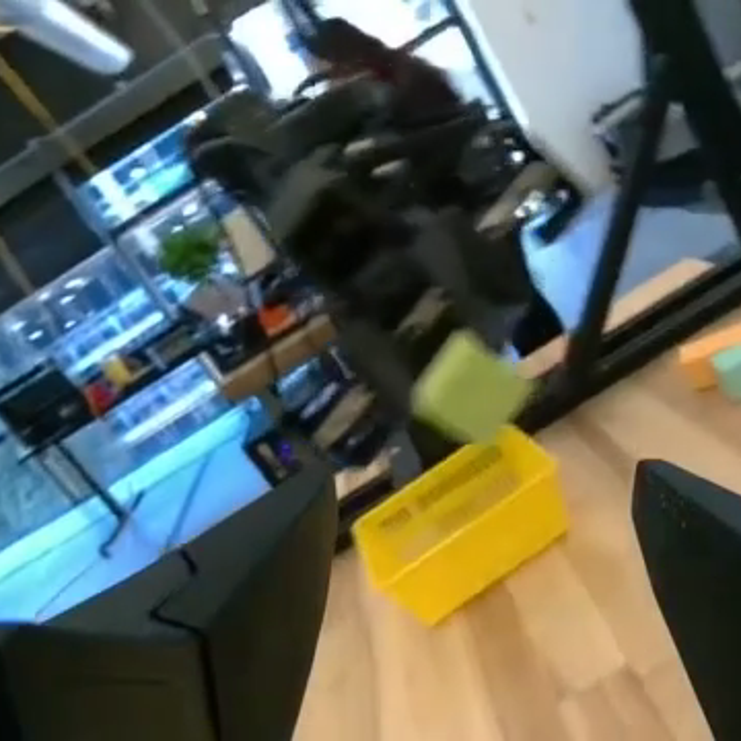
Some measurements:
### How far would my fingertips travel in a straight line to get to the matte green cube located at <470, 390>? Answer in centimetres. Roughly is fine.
14

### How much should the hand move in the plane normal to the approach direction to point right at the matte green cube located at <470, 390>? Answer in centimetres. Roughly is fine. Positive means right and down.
1, 3

